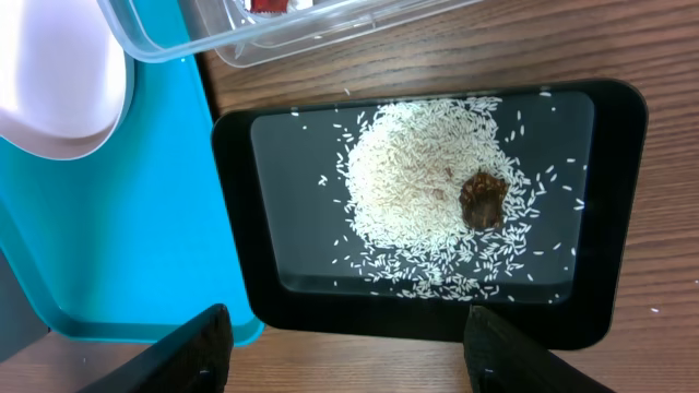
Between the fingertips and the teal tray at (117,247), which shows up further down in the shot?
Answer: the fingertips
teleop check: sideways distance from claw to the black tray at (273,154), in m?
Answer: 0.061m left
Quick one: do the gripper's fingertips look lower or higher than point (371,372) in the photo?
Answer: higher
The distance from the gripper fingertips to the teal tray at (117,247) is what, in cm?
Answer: approx. 36.3cm
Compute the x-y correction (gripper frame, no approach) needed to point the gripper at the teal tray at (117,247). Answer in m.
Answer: 0.241m left, 0.131m down
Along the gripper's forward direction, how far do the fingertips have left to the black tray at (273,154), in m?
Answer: approx. 0.205m
